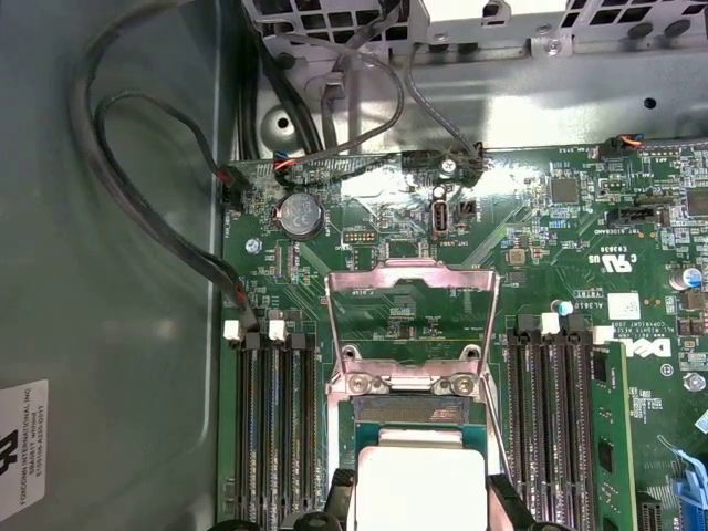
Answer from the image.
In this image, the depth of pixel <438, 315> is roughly 8.1 inches.
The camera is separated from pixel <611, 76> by 8.3 inches.
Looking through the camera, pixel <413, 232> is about 8.2 inches away.
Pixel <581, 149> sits 8.1 inches from the camera.
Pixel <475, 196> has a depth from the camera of 8.1 inches.
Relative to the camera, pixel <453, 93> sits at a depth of 8.4 inches.
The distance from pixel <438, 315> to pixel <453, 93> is 4.2 inches.
